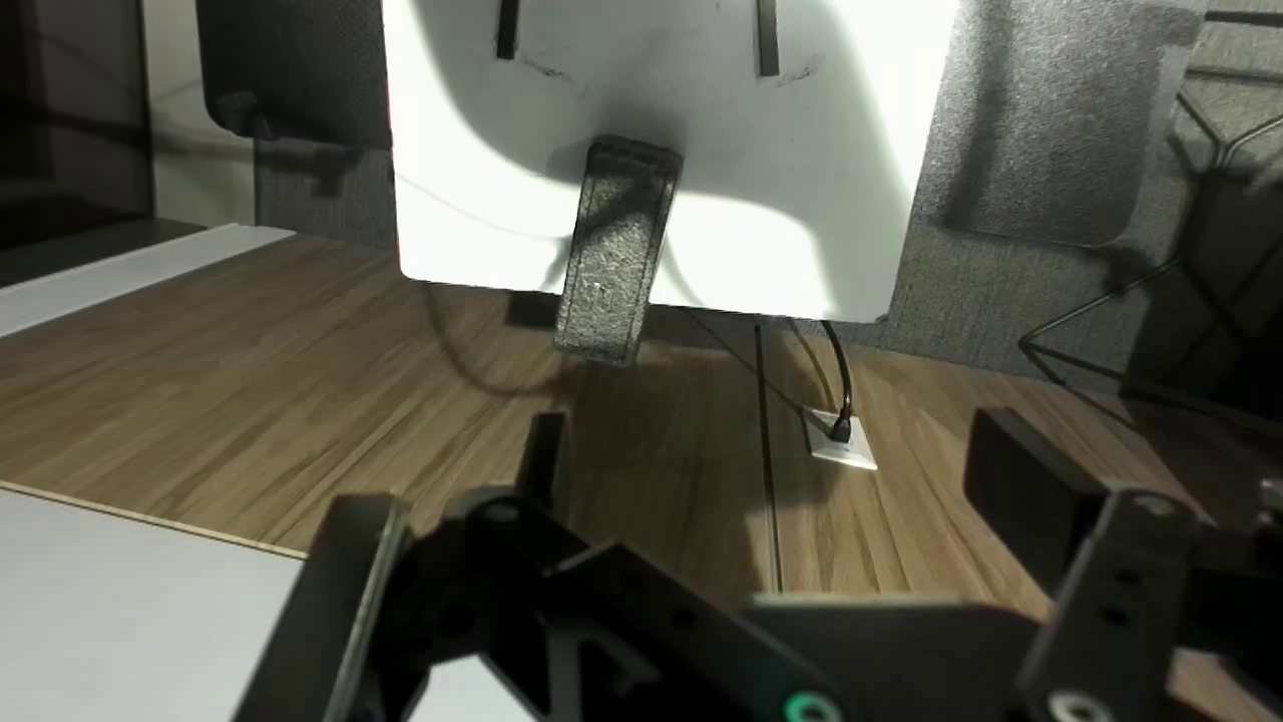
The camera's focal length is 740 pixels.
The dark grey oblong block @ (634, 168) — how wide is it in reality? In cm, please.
4.9 cm
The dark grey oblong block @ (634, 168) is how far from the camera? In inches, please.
15.3 in
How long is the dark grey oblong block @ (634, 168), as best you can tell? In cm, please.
12.6 cm
